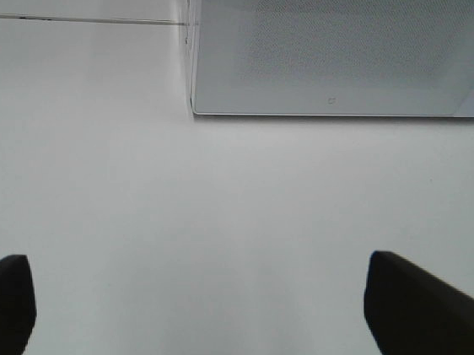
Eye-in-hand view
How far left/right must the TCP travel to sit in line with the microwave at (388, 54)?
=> right: 8.4 inches
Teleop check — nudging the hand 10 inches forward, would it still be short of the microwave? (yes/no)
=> yes
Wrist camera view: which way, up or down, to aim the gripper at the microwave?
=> up
